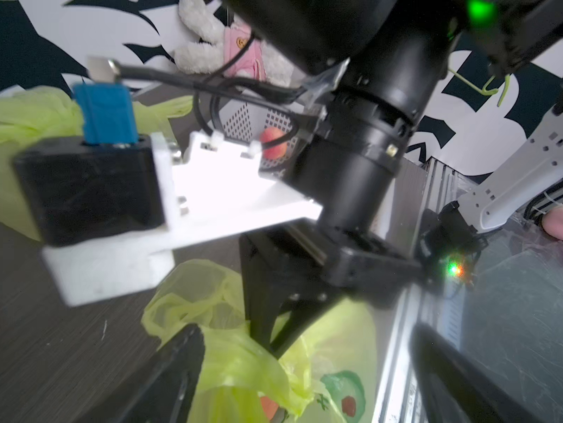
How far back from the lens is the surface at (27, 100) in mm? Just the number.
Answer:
275
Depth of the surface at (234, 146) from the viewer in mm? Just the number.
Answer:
100
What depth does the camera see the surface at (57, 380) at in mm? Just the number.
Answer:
310
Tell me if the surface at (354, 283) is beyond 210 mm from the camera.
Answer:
No
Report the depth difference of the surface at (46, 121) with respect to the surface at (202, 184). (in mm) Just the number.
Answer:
181
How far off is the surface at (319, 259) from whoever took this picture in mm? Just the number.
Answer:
91
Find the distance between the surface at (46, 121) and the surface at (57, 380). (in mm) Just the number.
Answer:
279
